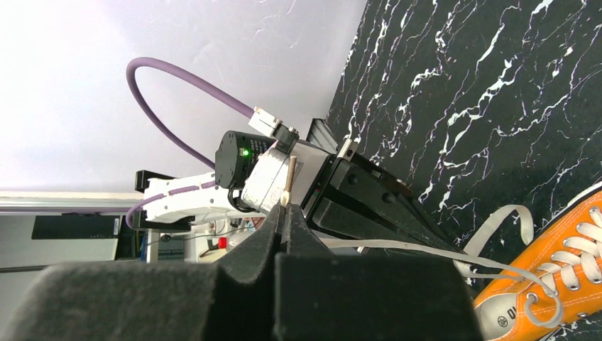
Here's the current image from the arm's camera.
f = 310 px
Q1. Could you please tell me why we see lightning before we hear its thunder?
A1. Light travels much faster than sound, so the flash reaches us first.

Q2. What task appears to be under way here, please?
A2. Lacing or tying a shoe

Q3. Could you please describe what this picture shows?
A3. A wrist camera looks past dark gripper fingers at another robot arm with a black gripper, beside an orange sneaker with loose off-white laces on a black surface with white marbling.

Q4. Would you say the spot at (150, 126) is behind the shoe at pixel (561, 266), depth-wise, from the camera's view?
A4. yes

Q5. For the spot at (94, 29) and the spot at (453, 226), which is farther from the camera? Reply in plain English.
A5. When the spot at (94, 29) and the spot at (453, 226) are compared by camera distance, the farther is the spot at (94, 29).

Q6. Tell me the distance from the viewpoint to the spot at (257, 255). Measure in millimeters. Reply in plain English.
A6. From where the picture was taken, the spot at (257, 255) is about 82 millimetres away.

Q7. Determine whether the spot at (549, 96) is positioned at a distance of less than 600 millimetres from the camera.
A7. yes

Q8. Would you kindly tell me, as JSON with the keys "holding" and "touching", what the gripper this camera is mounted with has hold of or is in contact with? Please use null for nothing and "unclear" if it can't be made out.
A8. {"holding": "shoelace", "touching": "shoelace"}

